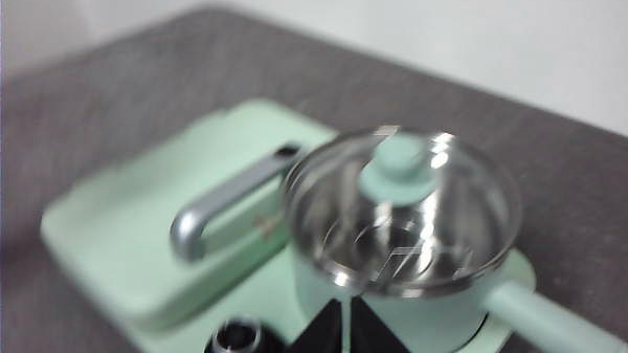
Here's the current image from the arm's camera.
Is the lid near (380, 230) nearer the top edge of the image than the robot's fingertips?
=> yes
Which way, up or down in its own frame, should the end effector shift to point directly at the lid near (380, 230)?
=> down
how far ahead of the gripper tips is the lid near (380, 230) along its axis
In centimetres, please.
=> 24.2
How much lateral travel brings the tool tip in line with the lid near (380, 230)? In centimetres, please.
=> right by 3.0
